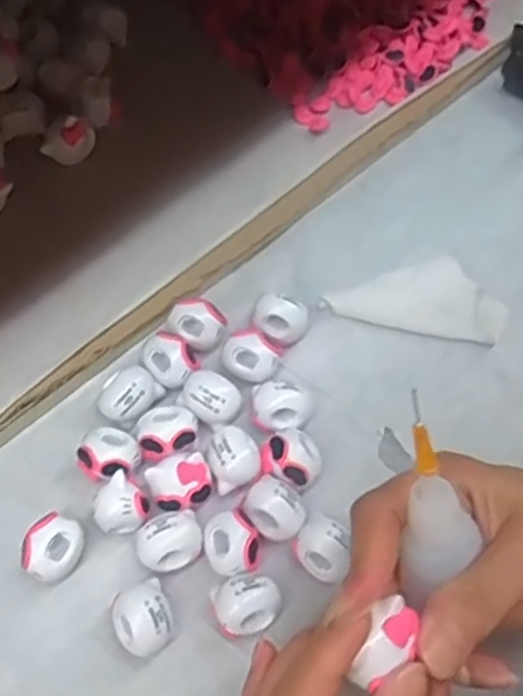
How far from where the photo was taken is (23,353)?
0.32m

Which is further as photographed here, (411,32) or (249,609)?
(411,32)

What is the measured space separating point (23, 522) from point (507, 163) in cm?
29.8

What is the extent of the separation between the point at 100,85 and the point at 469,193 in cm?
19.4

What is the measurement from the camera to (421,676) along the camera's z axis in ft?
0.67

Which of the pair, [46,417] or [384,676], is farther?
[46,417]

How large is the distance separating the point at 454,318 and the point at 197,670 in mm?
189

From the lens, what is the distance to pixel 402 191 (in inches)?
14.89

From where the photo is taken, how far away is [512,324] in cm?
35.0

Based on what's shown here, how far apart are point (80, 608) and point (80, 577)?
0.01 m

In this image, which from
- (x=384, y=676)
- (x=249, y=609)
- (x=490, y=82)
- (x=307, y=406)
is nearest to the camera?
(x=384, y=676)

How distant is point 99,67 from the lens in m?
0.39

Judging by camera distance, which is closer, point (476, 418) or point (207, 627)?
point (207, 627)

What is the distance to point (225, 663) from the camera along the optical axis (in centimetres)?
28.1

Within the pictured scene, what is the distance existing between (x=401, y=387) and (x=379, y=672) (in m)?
0.15

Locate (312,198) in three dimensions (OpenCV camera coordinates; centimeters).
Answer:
(2.5, -7.4, 36.9)

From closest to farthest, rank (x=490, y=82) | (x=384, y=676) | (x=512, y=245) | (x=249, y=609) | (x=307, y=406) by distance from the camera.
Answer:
(x=384, y=676), (x=249, y=609), (x=307, y=406), (x=512, y=245), (x=490, y=82)

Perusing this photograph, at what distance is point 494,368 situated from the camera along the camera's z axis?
0.34 m

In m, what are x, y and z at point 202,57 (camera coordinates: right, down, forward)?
(-0.032, -0.156, 0.401)

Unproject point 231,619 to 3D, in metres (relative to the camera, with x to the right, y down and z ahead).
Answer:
(-0.011, 0.102, 0.276)

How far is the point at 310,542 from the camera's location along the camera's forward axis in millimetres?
288

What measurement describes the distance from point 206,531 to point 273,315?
0.10 meters

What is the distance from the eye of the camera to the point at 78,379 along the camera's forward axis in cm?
32.4
